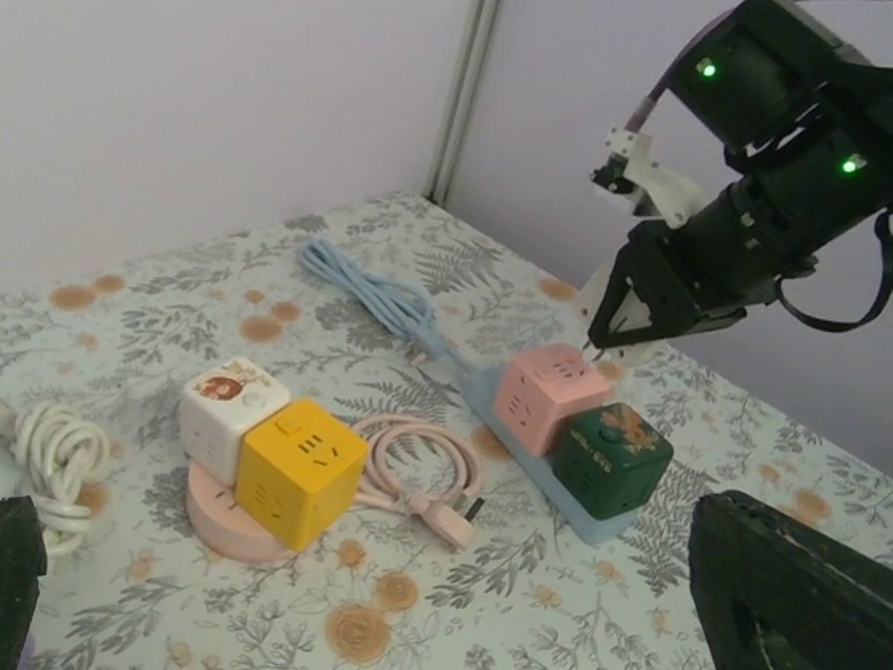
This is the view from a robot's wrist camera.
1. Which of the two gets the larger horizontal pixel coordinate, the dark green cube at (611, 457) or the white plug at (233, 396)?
the dark green cube
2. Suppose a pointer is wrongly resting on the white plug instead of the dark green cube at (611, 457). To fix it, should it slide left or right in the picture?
right
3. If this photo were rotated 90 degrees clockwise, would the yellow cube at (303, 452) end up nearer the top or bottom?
top
